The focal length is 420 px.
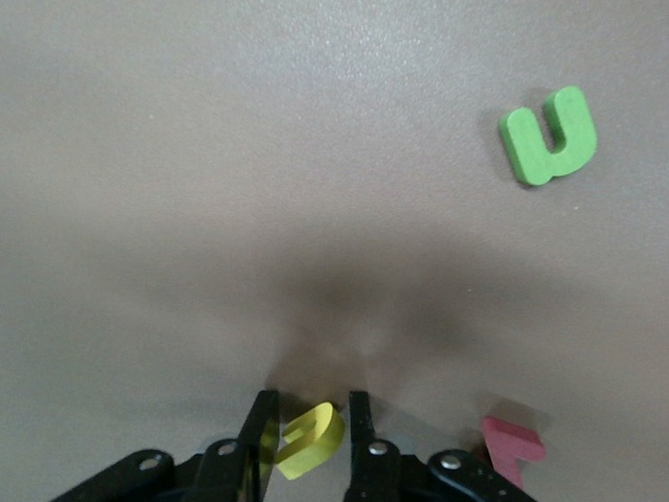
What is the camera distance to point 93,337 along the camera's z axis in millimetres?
156

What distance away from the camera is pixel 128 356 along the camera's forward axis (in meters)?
0.157

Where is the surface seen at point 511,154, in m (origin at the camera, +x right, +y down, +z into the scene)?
(0.055, -0.030, 0.129)

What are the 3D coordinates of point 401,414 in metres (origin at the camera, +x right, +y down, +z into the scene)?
(0.024, 0.060, 0.153)

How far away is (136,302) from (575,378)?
0.158 metres

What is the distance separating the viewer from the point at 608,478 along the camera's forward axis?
0.497 ft

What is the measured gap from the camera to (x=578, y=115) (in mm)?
122

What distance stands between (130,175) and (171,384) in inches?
3.07

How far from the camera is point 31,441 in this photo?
0.552 feet

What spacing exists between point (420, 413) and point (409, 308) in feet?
0.134

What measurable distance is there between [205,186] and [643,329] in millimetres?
155

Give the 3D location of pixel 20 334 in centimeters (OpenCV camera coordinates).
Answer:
(-12.0, 3.2, 15.8)

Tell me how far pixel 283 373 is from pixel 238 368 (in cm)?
1.7

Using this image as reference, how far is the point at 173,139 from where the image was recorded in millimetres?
139

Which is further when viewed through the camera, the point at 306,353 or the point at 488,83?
the point at 306,353

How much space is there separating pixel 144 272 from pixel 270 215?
0.166ft

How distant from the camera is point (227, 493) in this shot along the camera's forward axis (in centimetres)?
9.0

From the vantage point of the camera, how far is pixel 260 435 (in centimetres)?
13.0

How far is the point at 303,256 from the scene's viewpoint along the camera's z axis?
144mm
